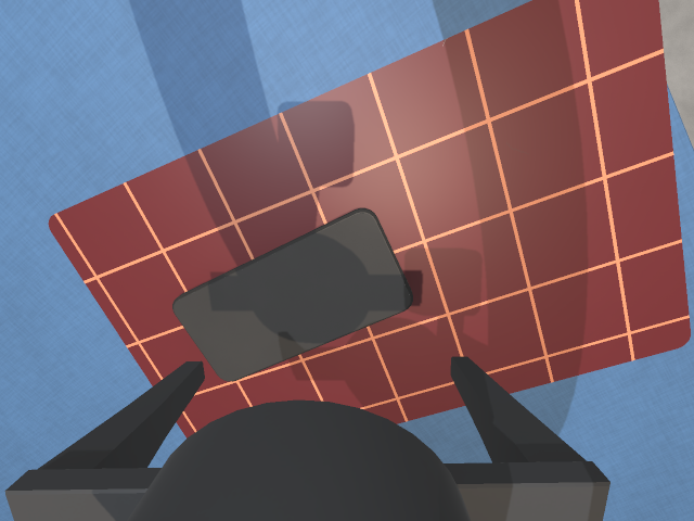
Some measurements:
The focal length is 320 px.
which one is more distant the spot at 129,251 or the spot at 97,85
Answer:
spot at 129,251
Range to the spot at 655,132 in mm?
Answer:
176
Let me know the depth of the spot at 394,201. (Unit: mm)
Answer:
193
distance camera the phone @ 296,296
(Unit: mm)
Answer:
206
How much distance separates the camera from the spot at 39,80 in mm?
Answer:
183
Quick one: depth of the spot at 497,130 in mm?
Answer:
179
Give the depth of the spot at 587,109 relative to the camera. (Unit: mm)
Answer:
174
